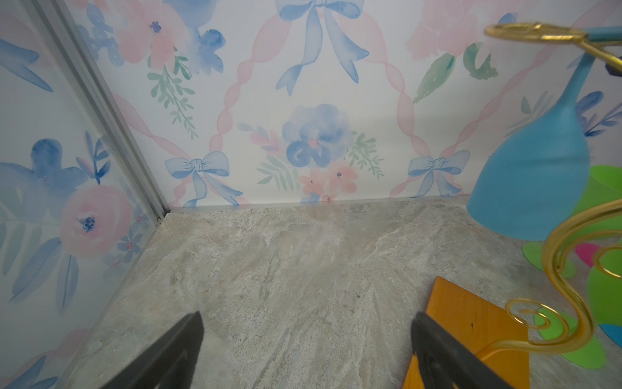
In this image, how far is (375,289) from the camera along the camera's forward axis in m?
0.374

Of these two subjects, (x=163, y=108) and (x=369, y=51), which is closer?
(x=369, y=51)

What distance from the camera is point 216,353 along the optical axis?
0.309 meters

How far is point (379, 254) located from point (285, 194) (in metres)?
0.263

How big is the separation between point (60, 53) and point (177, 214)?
1.031ft

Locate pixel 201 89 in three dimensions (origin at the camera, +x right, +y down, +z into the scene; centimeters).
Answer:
(-19.5, -19.4, 40.9)

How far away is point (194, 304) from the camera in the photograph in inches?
14.18

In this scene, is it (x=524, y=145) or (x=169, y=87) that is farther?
(x=169, y=87)

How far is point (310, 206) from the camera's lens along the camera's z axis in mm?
533

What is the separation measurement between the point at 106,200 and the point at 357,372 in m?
0.521

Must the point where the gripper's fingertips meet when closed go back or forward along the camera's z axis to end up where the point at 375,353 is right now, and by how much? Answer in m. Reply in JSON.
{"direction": "forward", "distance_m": 0.211}

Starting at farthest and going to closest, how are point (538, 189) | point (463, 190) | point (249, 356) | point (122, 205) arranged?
point (463, 190)
point (122, 205)
point (249, 356)
point (538, 189)

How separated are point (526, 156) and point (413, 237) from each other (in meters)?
0.274

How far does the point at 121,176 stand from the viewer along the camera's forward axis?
1.506ft

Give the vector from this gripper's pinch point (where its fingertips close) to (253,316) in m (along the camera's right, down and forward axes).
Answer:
(-0.082, 0.122, 0.251)

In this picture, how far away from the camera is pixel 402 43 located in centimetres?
38.5

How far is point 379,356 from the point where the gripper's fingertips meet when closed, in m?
0.277

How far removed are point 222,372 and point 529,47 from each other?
0.710 metres

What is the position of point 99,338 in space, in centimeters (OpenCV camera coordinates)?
(-30.8, 19.3, 32.5)

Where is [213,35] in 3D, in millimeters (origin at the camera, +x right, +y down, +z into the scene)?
(-155, -257, 364)

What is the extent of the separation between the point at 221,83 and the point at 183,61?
0.215 ft

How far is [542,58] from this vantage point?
0.406m

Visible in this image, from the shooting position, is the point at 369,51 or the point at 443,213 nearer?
the point at 369,51

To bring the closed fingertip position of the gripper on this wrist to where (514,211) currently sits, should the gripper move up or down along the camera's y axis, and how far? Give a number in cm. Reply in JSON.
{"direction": "up", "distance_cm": 4.0}

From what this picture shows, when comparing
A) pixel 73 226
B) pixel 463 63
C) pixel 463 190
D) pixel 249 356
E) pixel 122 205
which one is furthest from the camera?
pixel 463 190

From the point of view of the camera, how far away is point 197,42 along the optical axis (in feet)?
1.206

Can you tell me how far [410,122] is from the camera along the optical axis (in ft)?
1.528
